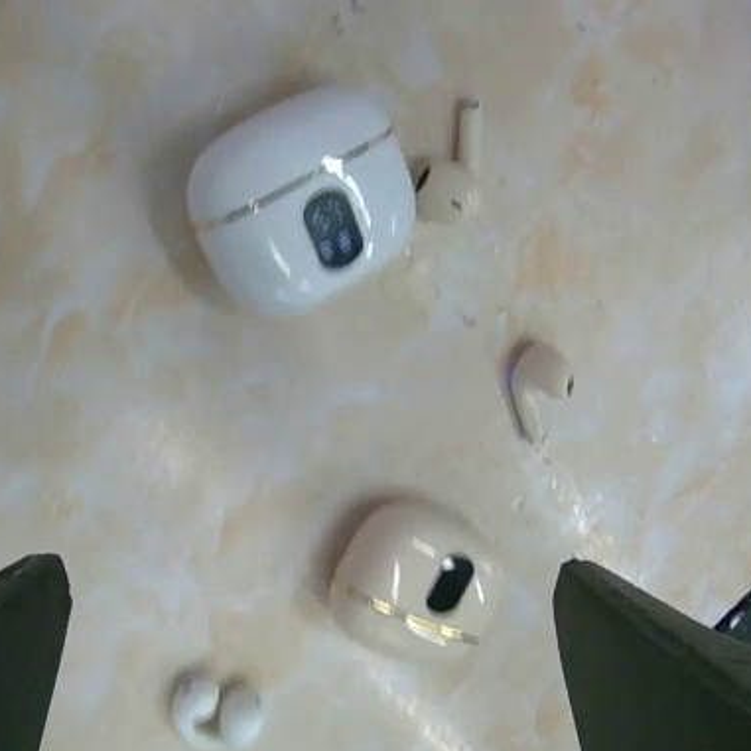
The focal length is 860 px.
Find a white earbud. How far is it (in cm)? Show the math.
Position in the image: (217, 714)
Edges: (170, 709), (263, 709)
Span in the image = 263 - 170 = 93 px
True span ≈ 2.7 cm
Distance = focal length * true span / span in the image = 860 * 2.7 / 93 = 25.0 cm
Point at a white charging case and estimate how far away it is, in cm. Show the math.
Position in the image: (298, 188)
Edges: (203, 250), (401, 151)
Span in the image = sqrt((401 - 203)^2 + (250 - 151)^2) = 221 px
True span ≈ 5.3 cm
Distance = focal length * true span / span in the image = 860 * 5.3 / 221 = 20.6 cm
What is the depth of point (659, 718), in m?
0.10
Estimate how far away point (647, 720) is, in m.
0.11
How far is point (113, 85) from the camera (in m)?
0.19
